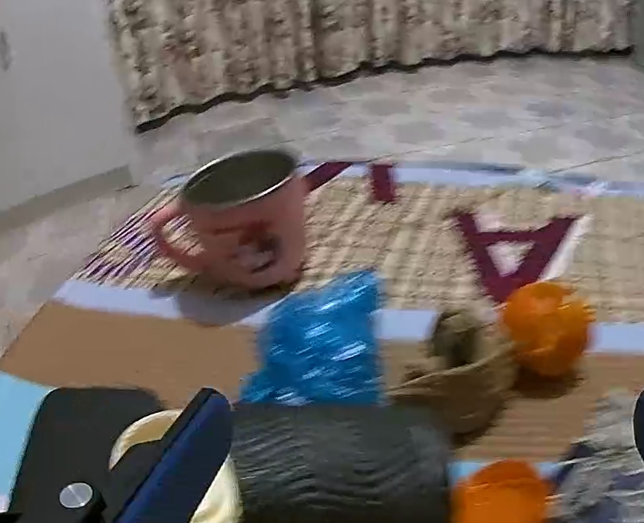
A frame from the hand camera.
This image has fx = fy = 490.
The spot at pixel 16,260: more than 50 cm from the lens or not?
yes

